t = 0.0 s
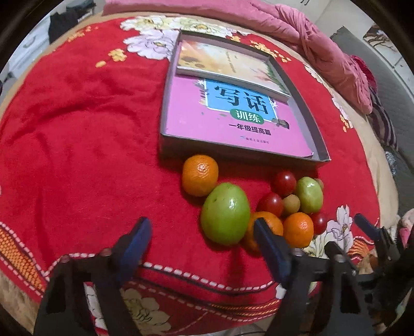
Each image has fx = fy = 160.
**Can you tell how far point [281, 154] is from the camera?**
5.9 inches

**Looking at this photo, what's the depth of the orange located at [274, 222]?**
5.3 inches

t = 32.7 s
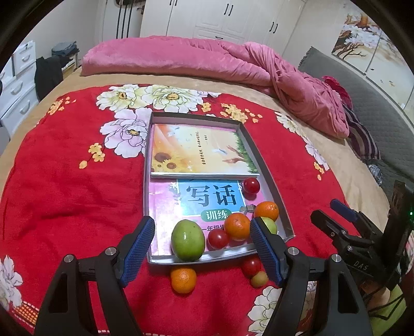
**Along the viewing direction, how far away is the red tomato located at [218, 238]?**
7.9 inches

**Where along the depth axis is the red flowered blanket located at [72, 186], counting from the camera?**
7.8 inches

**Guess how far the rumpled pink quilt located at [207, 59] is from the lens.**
22.6 inches

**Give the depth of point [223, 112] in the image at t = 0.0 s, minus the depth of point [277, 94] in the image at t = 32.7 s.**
-18.9 inches

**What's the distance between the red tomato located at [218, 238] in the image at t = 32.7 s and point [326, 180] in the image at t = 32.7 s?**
15.7 inches

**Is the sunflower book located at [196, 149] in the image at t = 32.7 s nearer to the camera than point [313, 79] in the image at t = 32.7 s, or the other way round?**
The sunflower book located at [196, 149] in the image at t = 32.7 s

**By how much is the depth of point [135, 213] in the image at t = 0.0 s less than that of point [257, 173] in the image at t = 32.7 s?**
7.1 inches

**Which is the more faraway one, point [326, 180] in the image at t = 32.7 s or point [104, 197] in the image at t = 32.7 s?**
Point [326, 180] in the image at t = 32.7 s

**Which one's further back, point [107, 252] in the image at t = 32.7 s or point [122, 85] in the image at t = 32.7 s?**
Point [122, 85] in the image at t = 32.7 s

